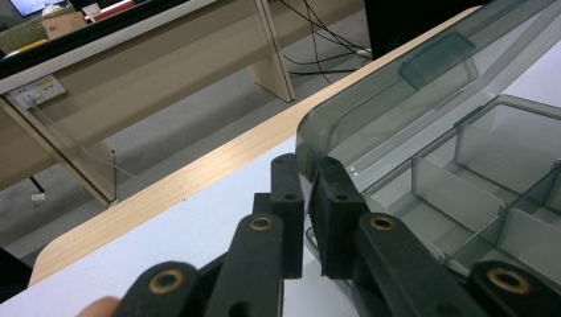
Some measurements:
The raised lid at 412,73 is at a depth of 10.1 centimeters.
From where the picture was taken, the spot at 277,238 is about 6.5 centimeters away.
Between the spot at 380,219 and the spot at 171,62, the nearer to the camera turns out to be the spot at 380,219.
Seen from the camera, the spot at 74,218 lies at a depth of 155.7 centimeters.
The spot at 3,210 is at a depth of 184.1 centimeters.
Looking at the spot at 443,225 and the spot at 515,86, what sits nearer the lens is the spot at 443,225.
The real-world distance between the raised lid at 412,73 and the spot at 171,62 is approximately 151.4 centimeters.
